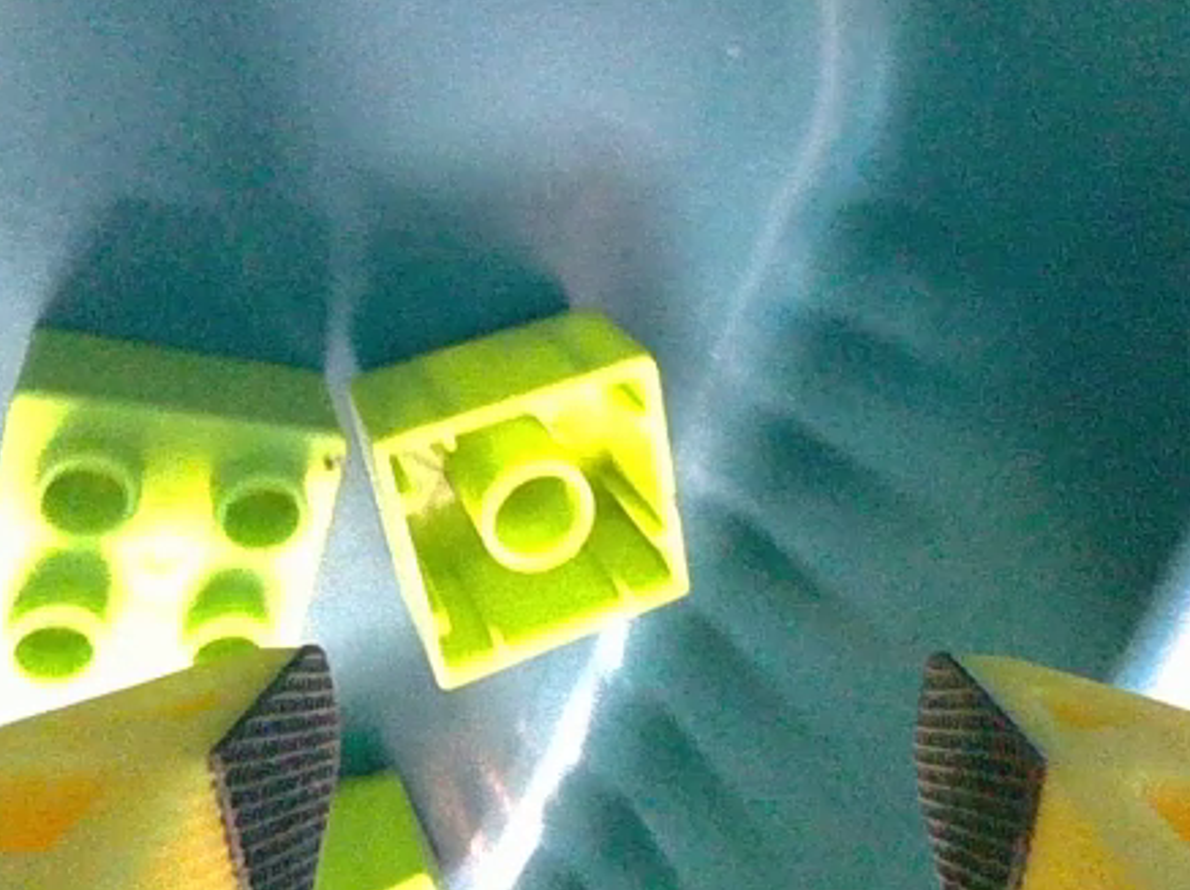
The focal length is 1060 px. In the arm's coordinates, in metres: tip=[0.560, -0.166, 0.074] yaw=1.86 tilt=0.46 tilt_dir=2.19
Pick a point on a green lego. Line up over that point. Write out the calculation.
Green lego: at (518, 442)
Spot straight below the gripper: (517, 547)
Gap right in the image: about 0.001 m
Gap up in the image: about 0.012 m
Image right, in the arm's axes = (cos(yaw), sin(yaw)) = (cos(1.86), sin(1.86)) = (-0.285, 0.958)
Image up, in the arm's axes = (-sin(yaw), cos(yaw)) = (-0.958, -0.285)
Move = gap right * image right + gap up * image up = 0.001 * (-0.285, 0.958) + 0.012 * (-0.958, -0.285) = (-0.012, -0.002) m
New position = tip + move = (0.560, -0.166) + (-0.012, -0.002) = (0.548, -0.168) m
Distance to move = sqrt((-0.012)^2 + (-0.002)^2) = 0.012 m
Lined up to begin with (within 0.02 m)? 0.012 < 0.02, so yes
